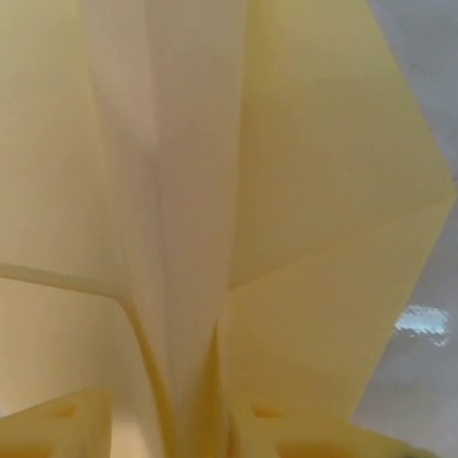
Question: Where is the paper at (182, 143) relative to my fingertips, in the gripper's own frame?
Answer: 0.4 cm right, then 4.1 cm up, then 4.7 cm forward.

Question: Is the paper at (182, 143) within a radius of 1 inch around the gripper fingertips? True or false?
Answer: False.

